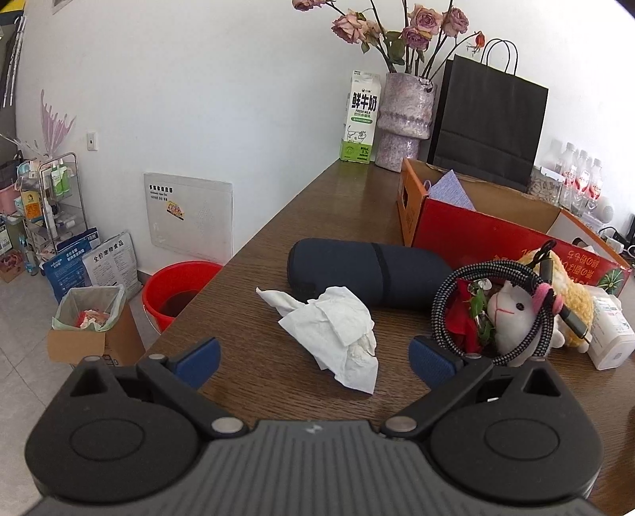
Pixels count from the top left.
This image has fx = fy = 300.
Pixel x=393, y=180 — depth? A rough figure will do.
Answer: About 60 centimetres
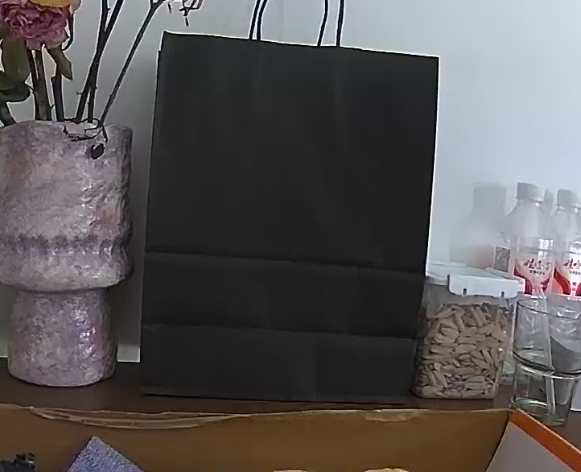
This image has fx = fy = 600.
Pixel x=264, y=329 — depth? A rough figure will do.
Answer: About 54 centimetres
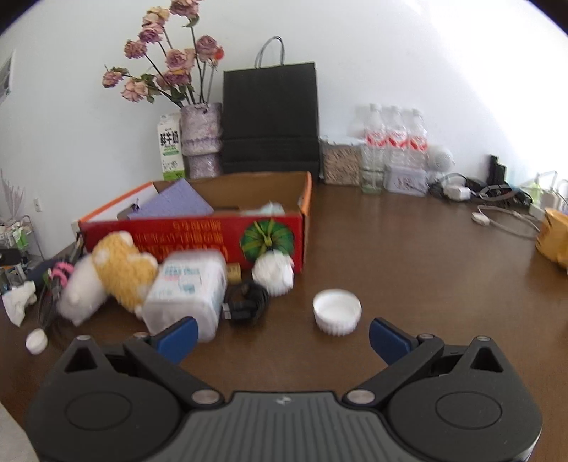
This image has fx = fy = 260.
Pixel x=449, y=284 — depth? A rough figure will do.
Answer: About 27 centimetres
